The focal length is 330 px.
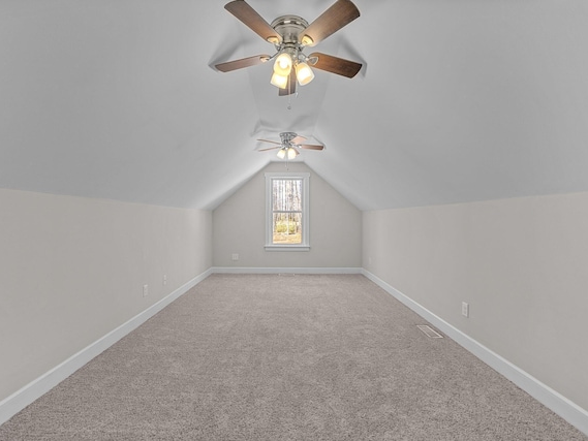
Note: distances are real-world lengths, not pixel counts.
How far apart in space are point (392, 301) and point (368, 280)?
1572mm

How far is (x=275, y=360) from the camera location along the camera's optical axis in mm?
2608

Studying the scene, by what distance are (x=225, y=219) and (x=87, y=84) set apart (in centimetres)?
540

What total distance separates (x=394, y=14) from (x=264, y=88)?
4.85 ft

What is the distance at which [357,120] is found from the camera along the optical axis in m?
3.20

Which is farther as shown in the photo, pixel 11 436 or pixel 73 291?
pixel 73 291

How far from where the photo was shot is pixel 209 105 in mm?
2808

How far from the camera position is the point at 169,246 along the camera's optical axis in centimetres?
447

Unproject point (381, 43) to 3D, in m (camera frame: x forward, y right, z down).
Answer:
(2.06, 0.54, -1.09)

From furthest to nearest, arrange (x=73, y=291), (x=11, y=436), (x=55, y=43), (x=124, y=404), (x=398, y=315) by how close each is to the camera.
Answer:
(x=398, y=315)
(x=73, y=291)
(x=124, y=404)
(x=11, y=436)
(x=55, y=43)

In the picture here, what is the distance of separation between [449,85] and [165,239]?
12.0 ft

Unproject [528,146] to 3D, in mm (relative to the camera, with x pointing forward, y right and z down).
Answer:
(1809, 1259, -399)

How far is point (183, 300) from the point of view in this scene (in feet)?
15.1

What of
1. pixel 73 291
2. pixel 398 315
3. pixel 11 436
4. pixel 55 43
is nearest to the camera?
pixel 55 43

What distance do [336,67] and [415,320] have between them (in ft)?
9.53

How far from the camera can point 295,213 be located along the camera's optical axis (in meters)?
7.13

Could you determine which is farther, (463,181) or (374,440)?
(463,181)

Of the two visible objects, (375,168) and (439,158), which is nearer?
(439,158)

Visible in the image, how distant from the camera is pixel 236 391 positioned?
6.97 feet

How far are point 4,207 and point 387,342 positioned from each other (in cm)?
301

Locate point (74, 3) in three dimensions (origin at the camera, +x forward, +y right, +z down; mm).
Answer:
(1280, -865, -856)

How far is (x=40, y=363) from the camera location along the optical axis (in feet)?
6.68

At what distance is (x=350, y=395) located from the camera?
6.92 feet
